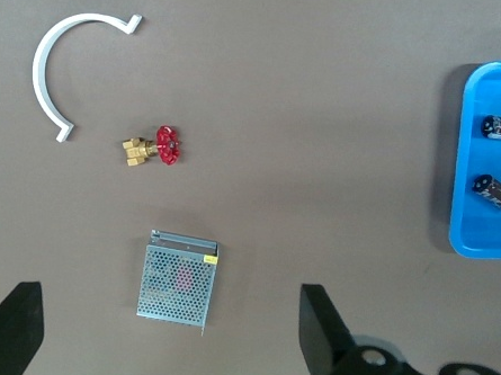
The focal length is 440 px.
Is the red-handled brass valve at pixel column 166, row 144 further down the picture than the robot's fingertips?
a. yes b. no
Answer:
b
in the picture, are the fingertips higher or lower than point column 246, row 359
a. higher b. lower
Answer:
a
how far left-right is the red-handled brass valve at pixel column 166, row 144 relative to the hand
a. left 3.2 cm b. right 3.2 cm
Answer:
a
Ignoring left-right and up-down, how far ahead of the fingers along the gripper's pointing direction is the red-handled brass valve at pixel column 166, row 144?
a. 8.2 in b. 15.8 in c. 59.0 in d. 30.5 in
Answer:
b
